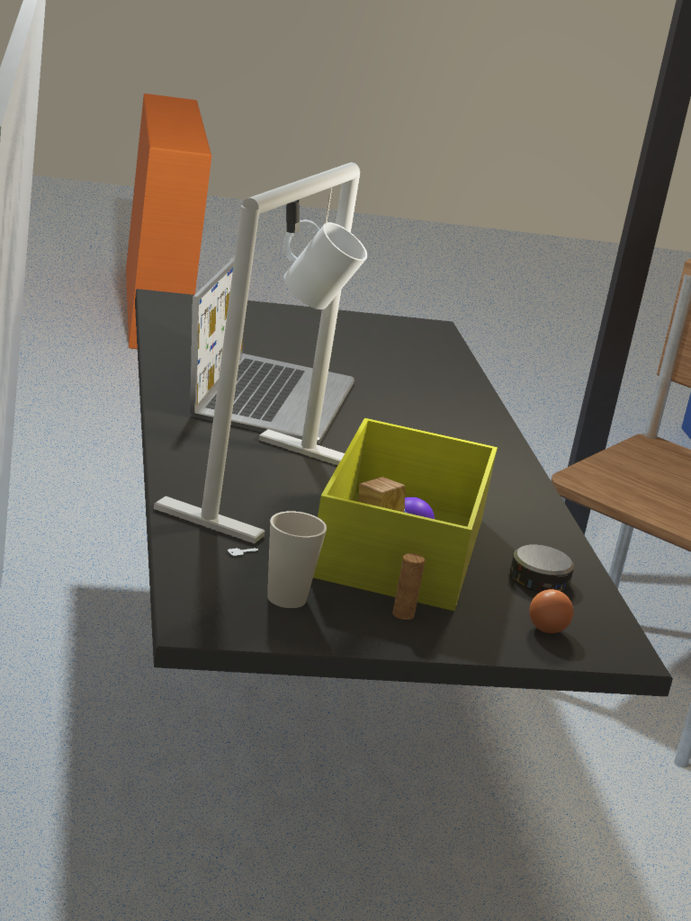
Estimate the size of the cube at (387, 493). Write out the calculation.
Actual size: about 6.1 cm
Edge pixels: (359, 487), (404, 497)
Size in the image = sqrt((404 - 359)^2 + (497 - 487)^2) = 46 px
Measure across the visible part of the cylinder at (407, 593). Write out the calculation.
Actual size: about 8.8 cm
Edge pixels: (402, 619), (415, 554)
Size in the image = sqrt((415 - 402)^2 + (619 - 554)^2) = 66 px
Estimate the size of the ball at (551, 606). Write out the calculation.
Actual size: about 5.5 cm
Edge pixels: (551, 589), (551, 632)
Size in the image = 632 - 589 = 43 px
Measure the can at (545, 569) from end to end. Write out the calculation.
Actual size: about 8.3 cm
Edge pixels: (512, 561), (572, 576)
Size in the image = sqrt((572 - 512)^2 + (576 - 561)^2) = 62 px
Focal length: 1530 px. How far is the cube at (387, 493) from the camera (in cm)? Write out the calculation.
Distance from the camera = focal length * actual size / size in the image = 1530 * 6.1 / 46 = 202.9 cm
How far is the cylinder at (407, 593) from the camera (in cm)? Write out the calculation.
Distance from the camera = focal length * actual size / size in the image = 1530 * 8.8 / 66 = 204.0 cm
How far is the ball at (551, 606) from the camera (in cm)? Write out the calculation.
Distance from the camera = focal length * actual size / size in the image = 1530 * 5.5 / 43 = 195.7 cm
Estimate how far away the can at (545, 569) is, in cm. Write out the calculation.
Distance from the camera = focal length * actual size / size in the image = 1530 * 8.3 / 62 = 204.8 cm
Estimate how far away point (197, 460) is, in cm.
232.3
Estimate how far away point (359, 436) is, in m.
2.197
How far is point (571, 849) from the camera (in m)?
2.655
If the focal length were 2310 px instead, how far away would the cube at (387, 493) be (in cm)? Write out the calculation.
Distance from the camera = focal length * actual size / size in the image = 2310 * 6.1 / 46 = 306.3 cm
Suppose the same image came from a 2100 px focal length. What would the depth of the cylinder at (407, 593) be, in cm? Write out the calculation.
Distance from the camera = focal length * actual size / size in the image = 2100 * 8.8 / 66 = 280.0 cm
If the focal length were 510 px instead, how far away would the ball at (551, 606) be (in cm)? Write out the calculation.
Distance from the camera = focal length * actual size / size in the image = 510 * 5.5 / 43 = 65.2 cm
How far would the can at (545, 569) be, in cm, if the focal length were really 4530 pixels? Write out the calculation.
Distance from the camera = focal length * actual size / size in the image = 4530 * 8.3 / 62 = 606.4 cm
